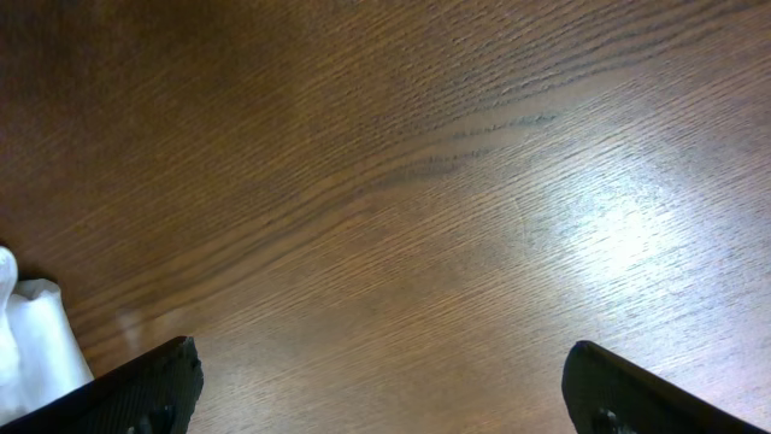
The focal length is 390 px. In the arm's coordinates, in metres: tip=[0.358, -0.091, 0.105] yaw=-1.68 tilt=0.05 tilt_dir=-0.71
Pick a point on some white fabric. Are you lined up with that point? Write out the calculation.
White fabric: pixel (43, 368)
Where the gripper would land: (377, 198)
Gap right in the image ≈ -0.206 m
Gap up in the image ≈ -0.110 m
Image right, in the arm's axes = (cos(yaw), sin(yaw)) = (cos(-1.68), sin(-1.68)) = (-0.109, -0.994)
Image up, in the arm's axes = (-sin(yaw), cos(yaw)) = (0.994, -0.109)
Move = gap right · image right + gap up · image up = -0.206 · (-0.109, -0.994) + (-0.110) · (0.994, -0.109) = (-0.087, 0.217) m
Goal = tip + move = (0.358, -0.091) + (-0.087, 0.217) = (0.271, 0.126) m
Length of the move = √((-0.087)² + 0.217²) = 0.234 m
Lined up (within 0.02 m)? 0.234 ≥ 0.02, so no
